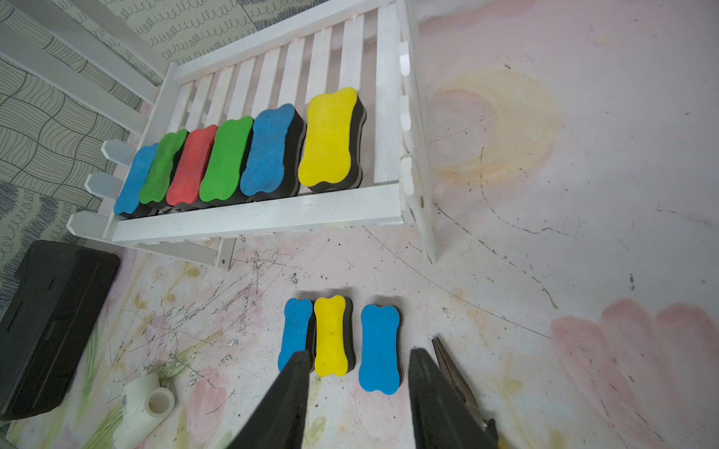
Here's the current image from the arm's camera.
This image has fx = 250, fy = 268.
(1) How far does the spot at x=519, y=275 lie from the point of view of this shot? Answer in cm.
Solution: 23.4
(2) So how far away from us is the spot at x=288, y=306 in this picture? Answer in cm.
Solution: 28.5
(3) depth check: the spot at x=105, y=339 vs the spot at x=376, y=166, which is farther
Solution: spot at x=105, y=339
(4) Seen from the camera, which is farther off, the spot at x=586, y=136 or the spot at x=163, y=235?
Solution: spot at x=586, y=136
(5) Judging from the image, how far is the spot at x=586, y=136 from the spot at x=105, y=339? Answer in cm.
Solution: 70.8
